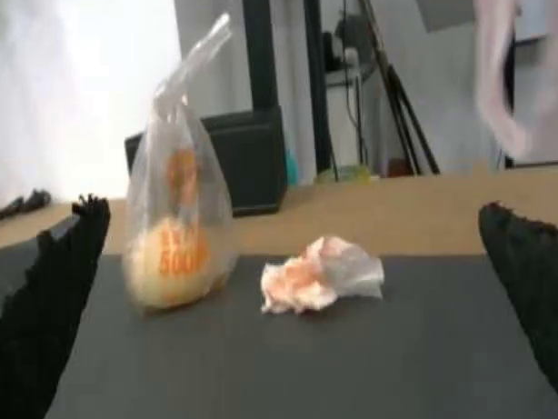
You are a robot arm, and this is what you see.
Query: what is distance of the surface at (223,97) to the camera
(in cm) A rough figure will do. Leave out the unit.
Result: 87
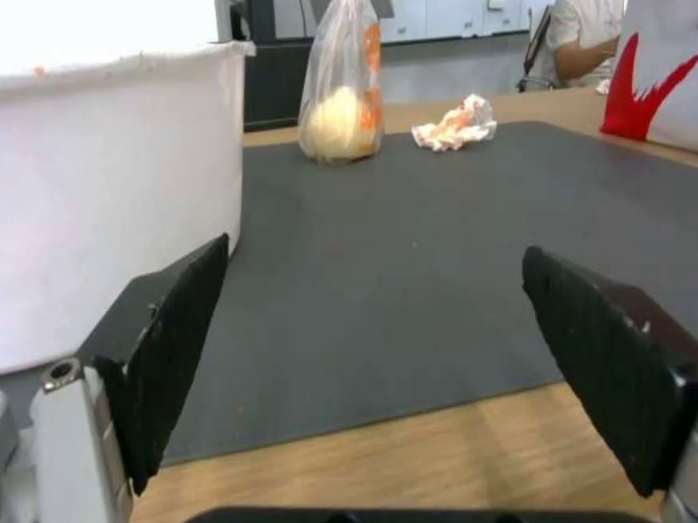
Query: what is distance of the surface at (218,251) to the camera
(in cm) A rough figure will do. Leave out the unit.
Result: 12
